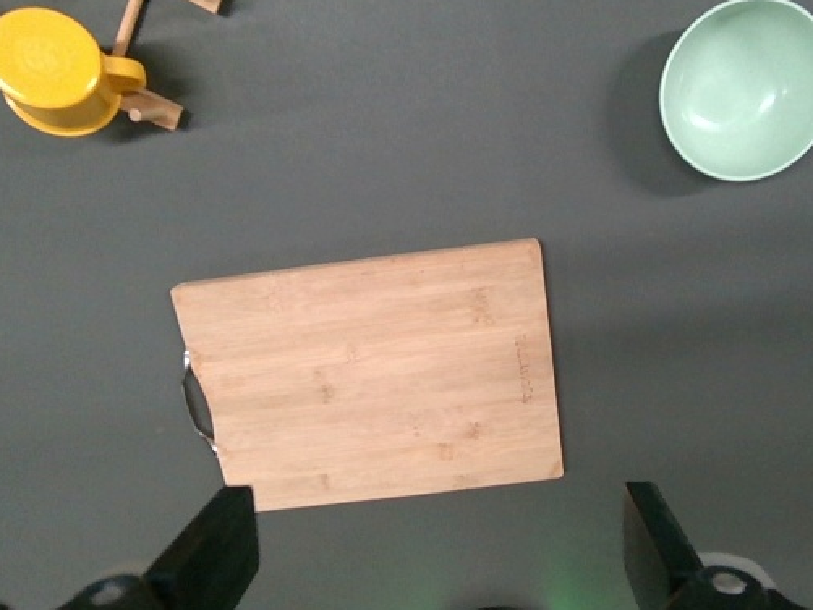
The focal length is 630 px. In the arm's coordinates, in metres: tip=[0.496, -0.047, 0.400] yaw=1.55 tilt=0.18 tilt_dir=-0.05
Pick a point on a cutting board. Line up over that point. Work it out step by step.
Cutting board: at (373, 377)
Going straight down, the gripper lands at: (471, 237)
Error right in the picture: about -0.093 m
Error up in the picture: about -0.129 m
Picture right, in the arm's axes = (cos(yaw), sin(yaw)) = (cos(1.55), sin(1.55)) = (0.021, 1.000)
Picture up, in the arm's axes = (-sin(yaw), cos(yaw)) = (-1.000, 0.021)
Move = error right * picture right + error up * picture up = -0.093 * (0.021, 1.000) + (-0.129) * (-1.000, 0.021) = (0.127, -0.096) m
Target = tip + move = (0.496, -0.047) + (0.127, -0.096) = (0.623, -0.143) m
Distance to move = sqrt(0.127^2 + (-0.096)^2) = 0.159 m
Lined up to begin with (within 0.02 m)? 0.159 >= 0.02, so no
